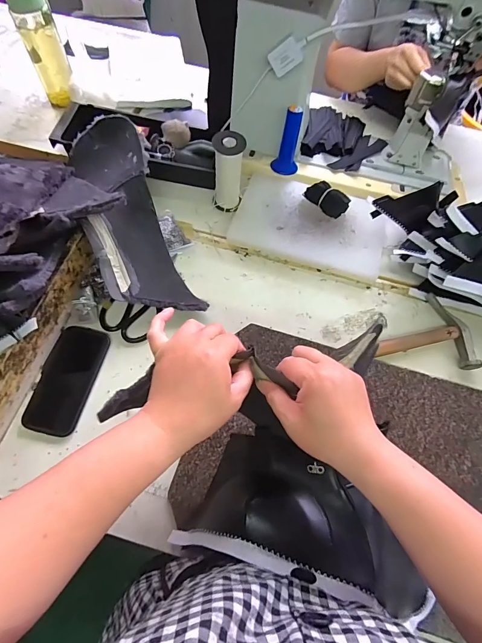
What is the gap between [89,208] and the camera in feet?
1.62

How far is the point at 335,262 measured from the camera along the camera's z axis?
65.8cm

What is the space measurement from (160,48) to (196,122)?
0.29m

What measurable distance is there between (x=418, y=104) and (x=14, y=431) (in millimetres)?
942

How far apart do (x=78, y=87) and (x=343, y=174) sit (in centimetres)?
62.7

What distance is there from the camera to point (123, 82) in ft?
2.74

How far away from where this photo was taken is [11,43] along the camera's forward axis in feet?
3.05

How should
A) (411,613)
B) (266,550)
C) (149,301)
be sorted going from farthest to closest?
(149,301) > (411,613) > (266,550)

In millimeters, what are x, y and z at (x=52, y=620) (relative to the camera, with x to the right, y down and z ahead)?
(-557, 886, 1004)

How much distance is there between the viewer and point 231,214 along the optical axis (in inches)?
27.62

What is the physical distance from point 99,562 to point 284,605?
1.16 m

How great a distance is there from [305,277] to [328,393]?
15.58 inches

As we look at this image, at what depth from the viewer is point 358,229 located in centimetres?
67.6

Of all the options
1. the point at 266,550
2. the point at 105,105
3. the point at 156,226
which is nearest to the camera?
the point at 266,550

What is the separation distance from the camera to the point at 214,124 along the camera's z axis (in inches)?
29.50

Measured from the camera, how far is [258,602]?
25.9 cm

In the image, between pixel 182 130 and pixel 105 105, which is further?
pixel 105 105

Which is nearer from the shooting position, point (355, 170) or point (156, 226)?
point (156, 226)

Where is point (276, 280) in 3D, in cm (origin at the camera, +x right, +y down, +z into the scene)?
(6.9, -7.8, 64.8)

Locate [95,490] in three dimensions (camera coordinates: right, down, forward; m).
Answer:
(-0.106, 0.123, 0.248)

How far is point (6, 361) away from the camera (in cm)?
47.7

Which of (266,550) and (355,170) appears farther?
(355,170)

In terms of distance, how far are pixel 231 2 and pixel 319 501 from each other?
785mm
